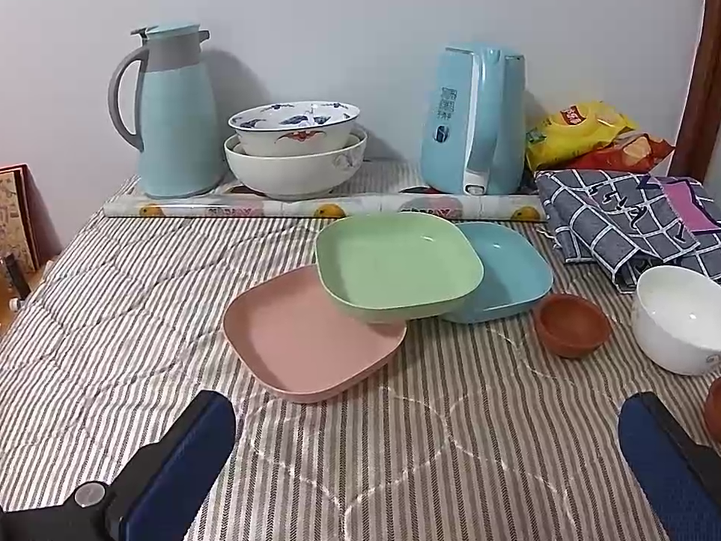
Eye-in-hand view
Prompt: Starting from the middle of the photo, should the arm slide right or left to touch the electric kettle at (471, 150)?
Response: right

Prompt: After mirroring the image left-to-right, is the blue plate at (516, 279) on the left or right side?
Response: left

